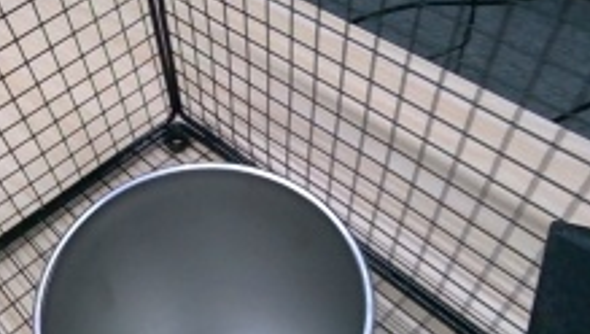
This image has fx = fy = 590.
range to the cup at <262, 262>: 200 mm
pixel <518, 171> or pixel <548, 9> in front: Pixel <518, 171>
distance camera to pixel <356, 192>: 290 mm
pixel <103, 160> observed depth: 329 mm
